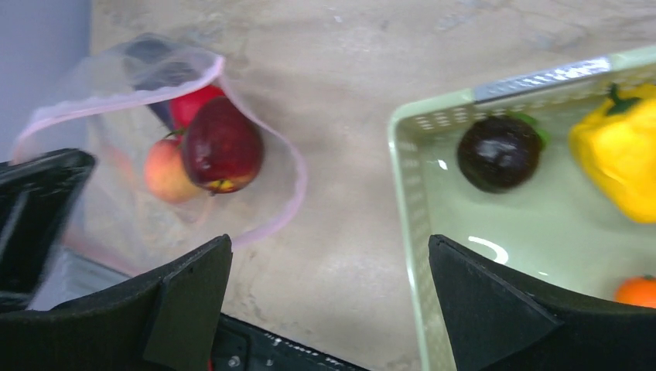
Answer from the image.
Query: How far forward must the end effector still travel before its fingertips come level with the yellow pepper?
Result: 93 mm forward.
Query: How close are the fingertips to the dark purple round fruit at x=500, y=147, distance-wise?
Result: approx 175 mm
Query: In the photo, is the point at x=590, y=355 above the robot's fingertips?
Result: No.
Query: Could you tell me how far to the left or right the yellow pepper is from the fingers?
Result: Probably 186 mm right.
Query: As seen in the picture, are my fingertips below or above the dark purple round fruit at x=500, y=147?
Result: The fingertips appear below the dark purple round fruit at x=500, y=147 in the picture.
